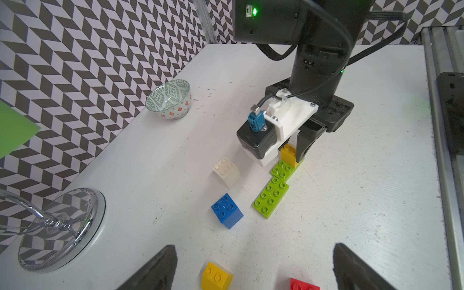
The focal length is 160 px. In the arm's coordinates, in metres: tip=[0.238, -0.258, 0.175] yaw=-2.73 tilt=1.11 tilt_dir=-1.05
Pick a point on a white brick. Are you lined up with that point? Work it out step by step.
White brick: pixel (226, 171)
Spot straight below the gripper: (269, 265)
Offset right in the picture ≈ -0.057 m
Offset up in the picture ≈ 0.123 m
Picture right, in the arm's axes = (cos(yaw), sin(yaw)) = (cos(-2.73), sin(-2.73)) = (-0.916, -0.400)
Picture up, in the arm's axes = (-sin(yaw), cos(yaw)) = (0.400, -0.916)
Move = offset right · picture right + offset up · picture up = -0.057 · (-0.916, -0.400) + 0.123 · (0.400, -0.916) = (0.101, -0.090) m
Goal = tip + move = (0.238, -0.258) + (0.101, -0.090) = (0.339, -0.348) m
Length of the move = √(0.101² + (-0.090)²) = 0.135 m
Lined up (within 0.02 m)? 0.135 ≥ 0.02, so no
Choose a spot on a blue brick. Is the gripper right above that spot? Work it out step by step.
Blue brick: pixel (227, 210)
Spot straight below the gripper: (269, 265)
Offset right in the picture ≈ -0.052 m
Offset up in the picture ≈ 0.062 m
Picture right, in the arm's axes = (cos(yaw), sin(yaw)) = (cos(-2.73), sin(-2.73)) = (-0.916, -0.400)
Picture up, in the arm's axes = (-sin(yaw), cos(yaw)) = (0.400, -0.916)
Move = offset right · picture right + offset up · picture up = -0.052 · (-0.916, -0.400) + 0.062 · (0.400, -0.916) = (0.072, -0.036) m
Goal = tip + move = (0.238, -0.258) + (0.072, -0.036) = (0.310, -0.294) m
Length of the move = √(0.072² + (-0.036)²) = 0.080 m
Lined up (within 0.02 m)? 0.080 ≥ 0.02, so no
